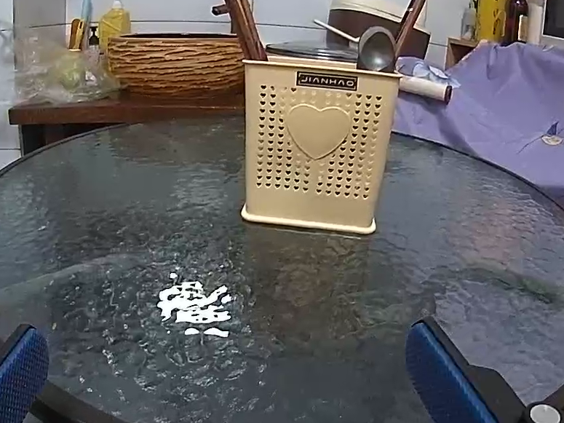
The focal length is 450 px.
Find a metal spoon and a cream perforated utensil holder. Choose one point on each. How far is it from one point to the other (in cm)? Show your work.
Metal spoon: pixel (375, 48), depth ≈ 39.1 cm
Cream perforated utensil holder: pixel (316, 143), depth ≈ 39.7 cm
Offset across the image ≈ 11.0 cm
Depth offset = 39.7 - 39.1 = 0.6 cm
Distance = √(offset across the image² + depth offset²) = √(11.0² + 0.6²) = 11.0 cm
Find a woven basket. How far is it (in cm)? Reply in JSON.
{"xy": [179, 60], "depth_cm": 95.0}
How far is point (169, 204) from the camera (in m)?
0.478
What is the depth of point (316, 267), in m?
0.367
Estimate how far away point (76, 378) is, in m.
0.238
